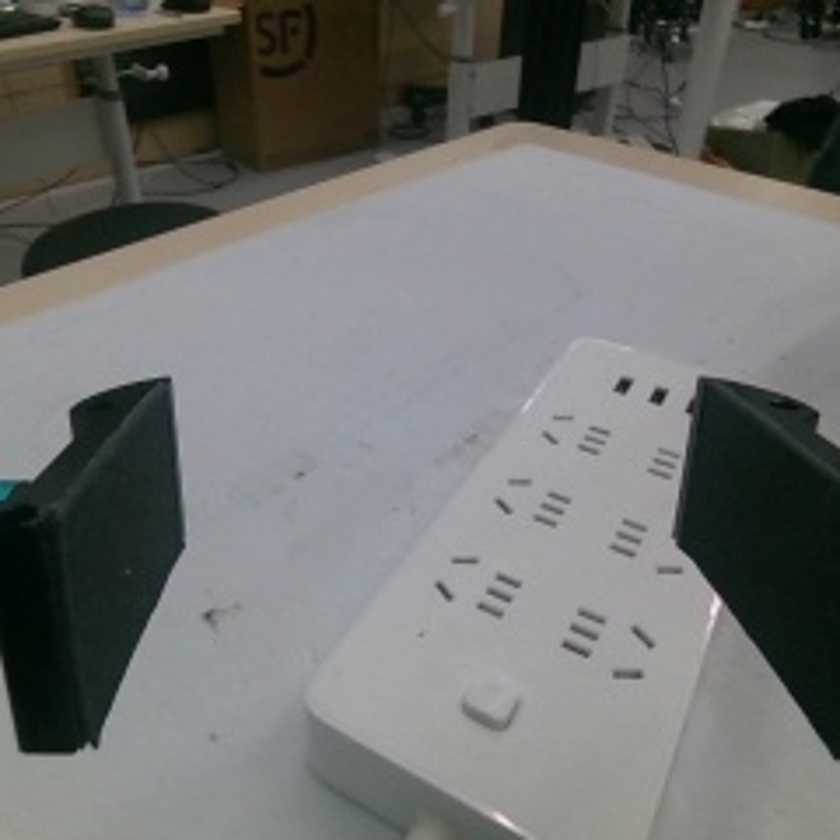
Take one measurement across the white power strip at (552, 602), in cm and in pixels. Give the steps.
True span ≈ 8.5 cm
Edges: (406, 557), (700, 649)
Apparent span = √((700 − 406)² + (649 − 557)²) = 308 px
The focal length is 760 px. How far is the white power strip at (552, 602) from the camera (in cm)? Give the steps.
Distance from the camera = focal length × true span / apparent span = 760 × 8.5 / 308 = 21.0 cm
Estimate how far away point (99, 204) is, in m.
2.344
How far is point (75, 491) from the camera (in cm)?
7.4
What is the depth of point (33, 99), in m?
2.101
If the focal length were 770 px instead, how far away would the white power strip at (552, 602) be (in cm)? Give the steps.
Distance from the camera = focal length × true span / apparent span = 770 × 8.5 / 308 = 21.2 cm
